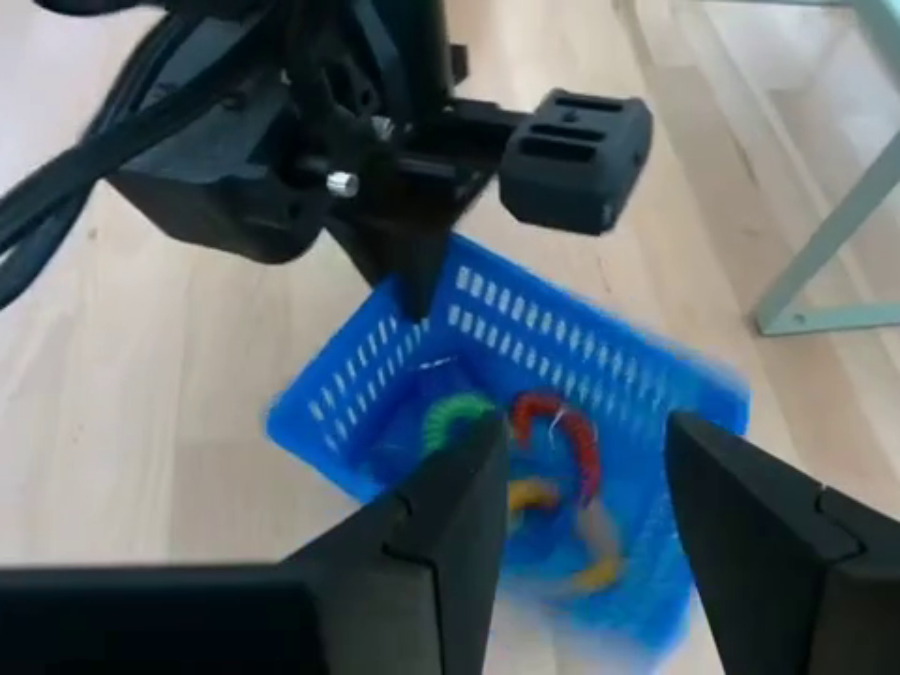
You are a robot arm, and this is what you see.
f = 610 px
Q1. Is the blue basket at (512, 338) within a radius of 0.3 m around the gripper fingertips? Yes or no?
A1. yes

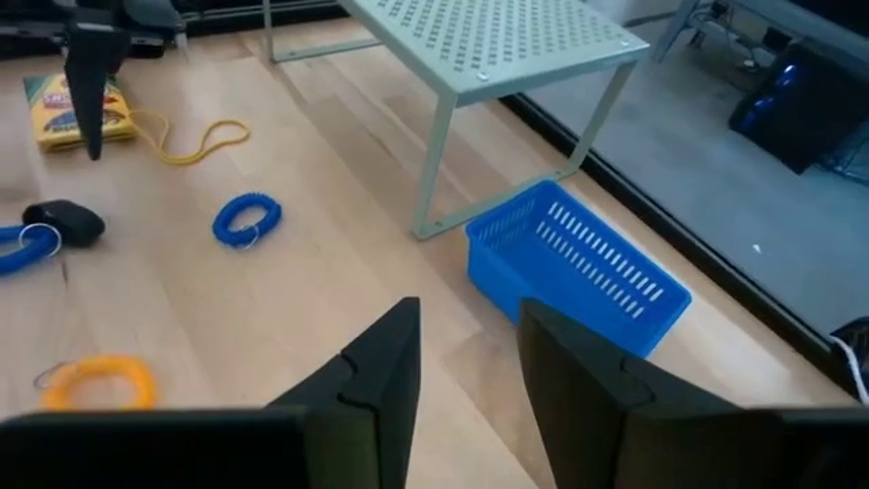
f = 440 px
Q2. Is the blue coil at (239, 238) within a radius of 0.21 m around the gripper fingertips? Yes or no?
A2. no

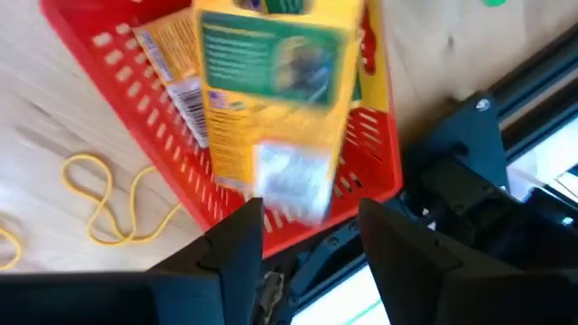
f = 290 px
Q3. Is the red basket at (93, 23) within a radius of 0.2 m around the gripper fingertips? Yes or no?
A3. yes

